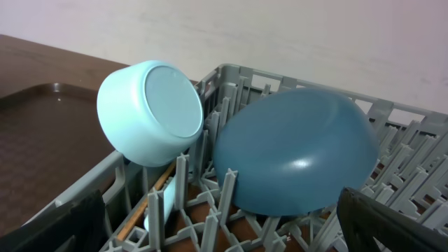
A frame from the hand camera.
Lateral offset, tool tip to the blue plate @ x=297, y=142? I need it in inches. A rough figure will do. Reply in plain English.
To line the gripper up with the blue plate @ x=297, y=142, it needs to move 3 in right.
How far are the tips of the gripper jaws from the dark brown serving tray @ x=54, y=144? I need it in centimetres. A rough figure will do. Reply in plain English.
Distance from the claw tips to the dark brown serving tray @ x=54, y=144 is estimated at 36 cm.
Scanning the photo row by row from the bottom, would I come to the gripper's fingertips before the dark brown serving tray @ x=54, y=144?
Yes.
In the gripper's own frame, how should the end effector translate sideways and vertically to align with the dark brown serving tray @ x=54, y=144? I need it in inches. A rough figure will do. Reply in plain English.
The alignment correction needed for the dark brown serving tray @ x=54, y=144 in the tool frame is 10 in left and 4 in down.
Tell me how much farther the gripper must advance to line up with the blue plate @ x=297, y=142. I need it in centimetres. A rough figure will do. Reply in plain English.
Looking down the gripper's axis, the fingertips are behind the blue plate @ x=297, y=142 by 12 cm.
